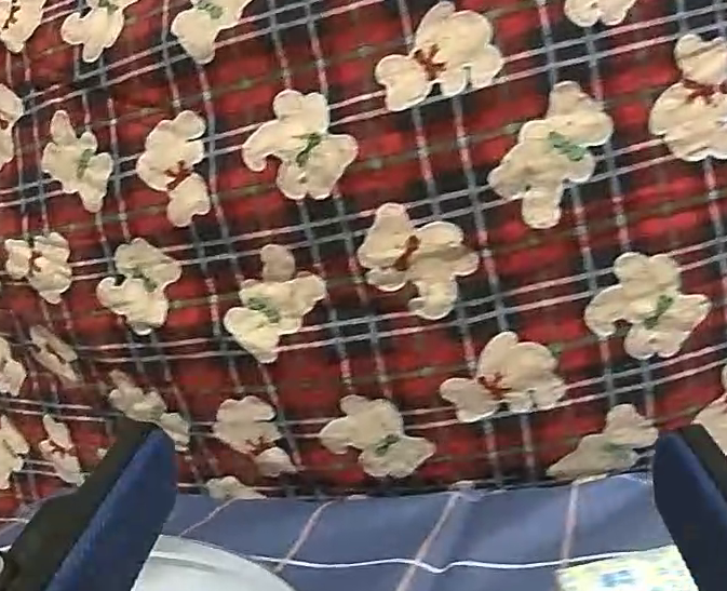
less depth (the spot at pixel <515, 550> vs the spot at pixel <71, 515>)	spot at pixel <71, 515>
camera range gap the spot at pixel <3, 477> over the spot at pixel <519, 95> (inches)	10.0
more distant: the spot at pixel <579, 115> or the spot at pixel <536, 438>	spot at pixel <536, 438>
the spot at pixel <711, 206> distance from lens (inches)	14.1
